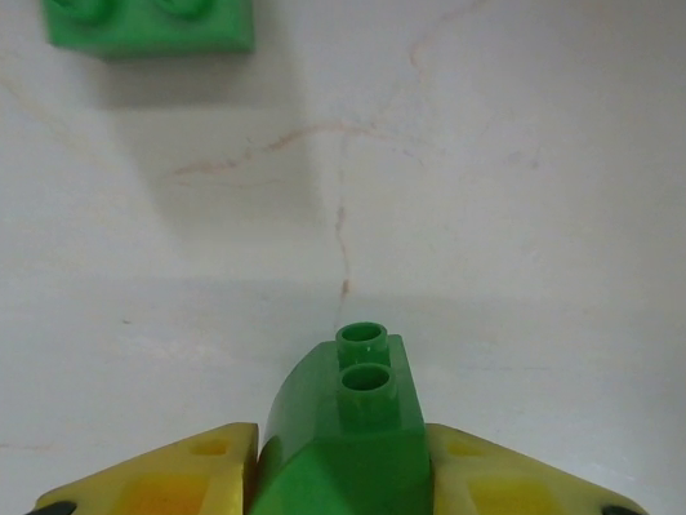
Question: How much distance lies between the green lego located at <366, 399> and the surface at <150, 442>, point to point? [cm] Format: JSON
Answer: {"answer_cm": 7.4}

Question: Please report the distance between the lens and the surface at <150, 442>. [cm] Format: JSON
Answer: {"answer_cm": 12.4}

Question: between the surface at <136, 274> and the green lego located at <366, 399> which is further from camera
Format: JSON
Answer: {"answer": "surface at <136, 274>"}

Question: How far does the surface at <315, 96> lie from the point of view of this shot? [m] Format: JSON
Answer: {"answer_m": 0.103}

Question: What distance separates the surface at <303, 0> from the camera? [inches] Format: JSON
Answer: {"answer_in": 3.9}

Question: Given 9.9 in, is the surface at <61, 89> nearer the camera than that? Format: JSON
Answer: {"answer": true}

